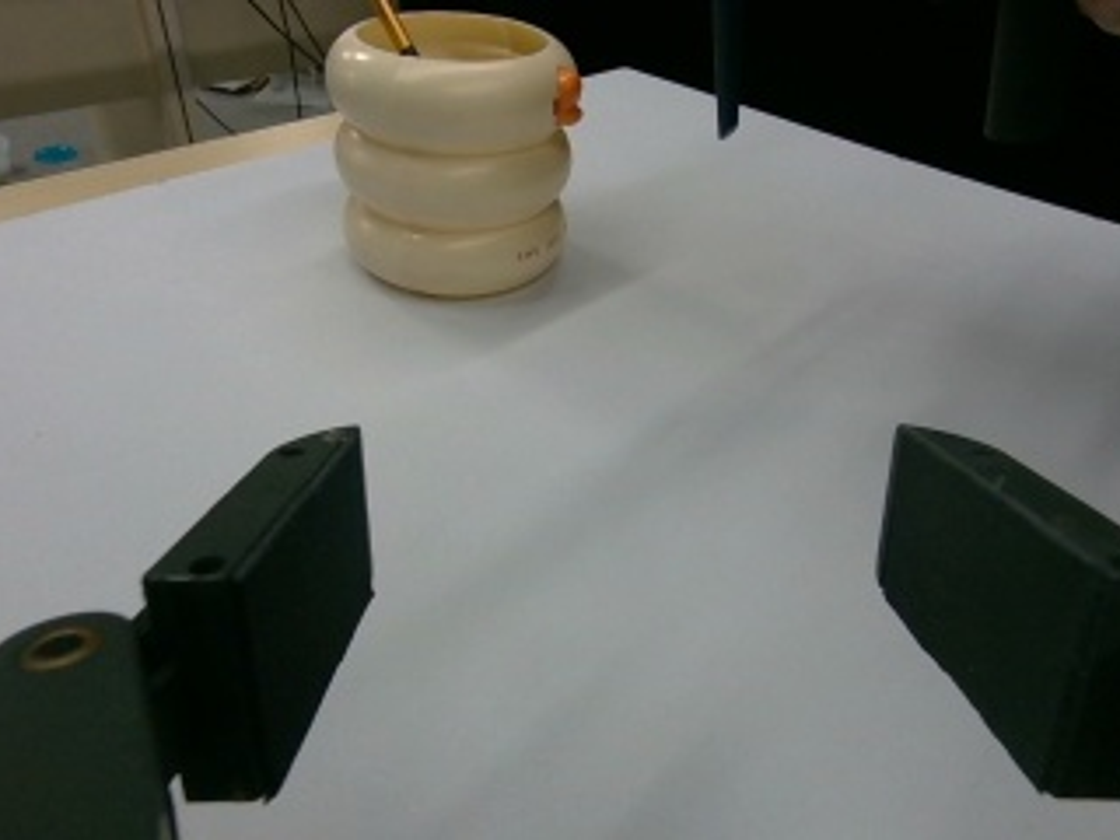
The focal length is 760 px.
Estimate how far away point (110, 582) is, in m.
0.210
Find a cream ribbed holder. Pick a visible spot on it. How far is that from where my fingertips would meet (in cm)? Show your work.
Where the fingertips would meet: at (631, 471), depth ≈ 11.4 cm
Cream ribbed holder: at (456, 113), depth ≈ 28.0 cm
Forward = object depth − fingertip depth = 28.0 − 11.4 = 16.6 cm
Right of the fingertips ≈ -5.0 cm
Down from the fingertips ≈ -12.1 cm
Straight-line distance = √(forward² + right² + down²) = √(16.6² + (-5.0)² + (-12.1)²) = 21.1 cm
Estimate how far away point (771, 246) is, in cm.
40.5
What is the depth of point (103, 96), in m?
1.326
